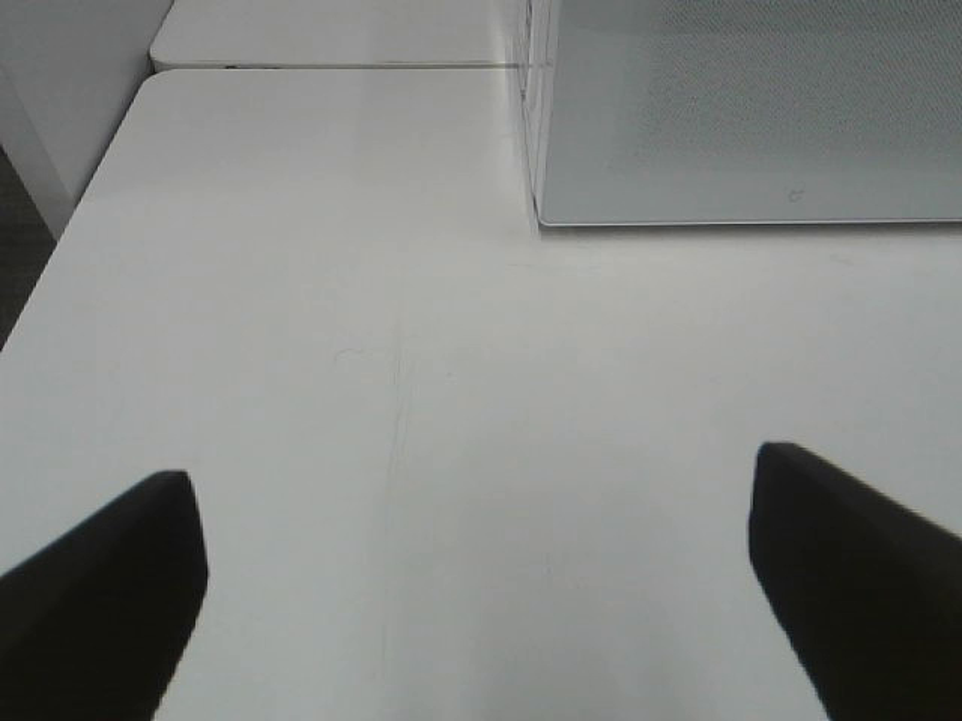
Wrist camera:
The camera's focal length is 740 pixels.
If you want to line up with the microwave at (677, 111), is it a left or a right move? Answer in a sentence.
Compared with the jaws, the microwave at (677, 111) is off to the right.
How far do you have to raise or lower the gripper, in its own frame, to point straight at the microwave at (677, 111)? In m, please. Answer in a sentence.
For the arm to point straight at the microwave at (677, 111), its up/down shift in the gripper's own frame is 0.033 meters up.
